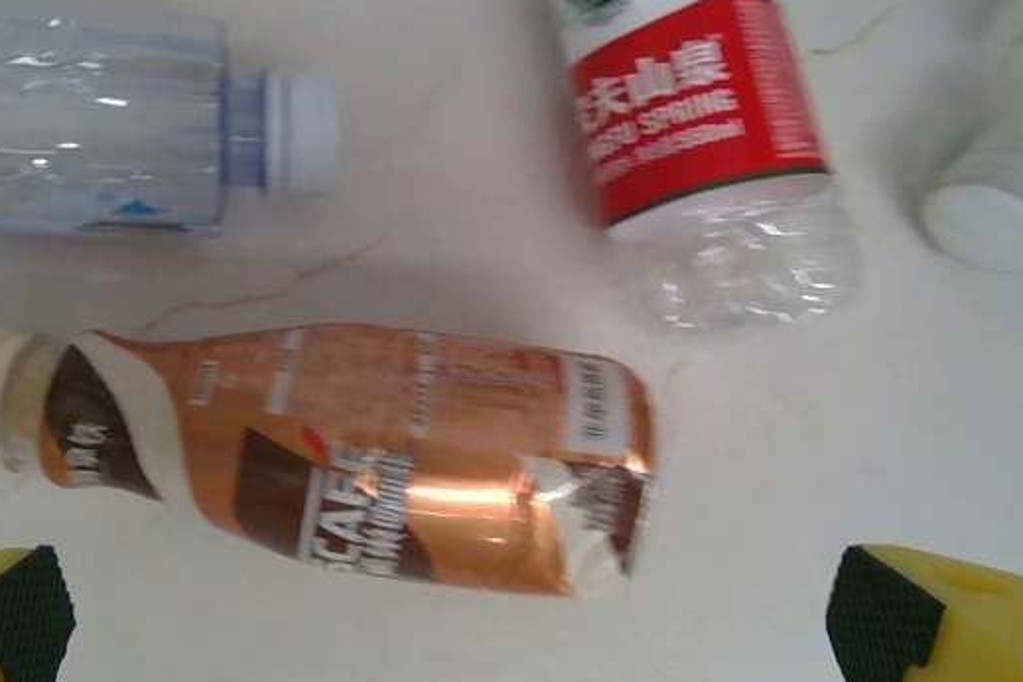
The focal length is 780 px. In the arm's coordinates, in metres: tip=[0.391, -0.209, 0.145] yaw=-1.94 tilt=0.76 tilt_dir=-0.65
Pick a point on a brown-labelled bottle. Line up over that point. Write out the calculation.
Brown-labelled bottle: pixel (334, 466)
Spot straight below the gripper: (351, 557)
Gap right in the image ≈ -0.005 m
Gap up in the image ≈ 0.019 m
Image right, in the arm's axes = (cos(yaw), sin(yaw)) = (cos(-1.94), sin(-1.94)) = (-0.361, -0.933)
Image up, in the arm's axes = (-sin(yaw), cos(yaw)) = (0.933, -0.361)
Move = gap right × image right + gap up × image up = -0.005 × (-0.361, -0.933) + 0.019 × (0.933, -0.361) = (0.020, -0.002) m
Target = tip + move = (0.391, -0.209) + (0.020, -0.002) = (0.411, -0.211) m
Distance to move = √(0.020² + (-0.002)²) = 0.02010 m
Lined up already (within 0.02 m)? 0.02010 ≥ 0.02, so no
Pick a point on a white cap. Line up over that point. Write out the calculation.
White cap: pixel (992, 211)
Spot straight below the gripper: (351, 557)
Gap right in the image ≈ 0.208 m
Gap up in the image ≈ 0.102 m
Image right, in the arm's axes = (cos(yaw), sin(yaw)) = (cos(-1.94), sin(-1.94)) = (-0.361, -0.933)
Image up, in the arm's axes = (-sin(yaw), cos(yaw)) = (0.933, -0.361)
Move = gap right × image right + gap up × image up = 0.208 × (-0.361, -0.933) + 0.102 × (0.933, -0.361) = (0.020, -0.231) m
Target = tip + move = (0.391, -0.209) + (0.020, -0.231) = (0.411, -0.440) m
Distance to move = √(0.020² + (-0.231)²) = 0.232 m
Lined up already (within 0.02 m)? 0.232 ≥ 0.02, so no
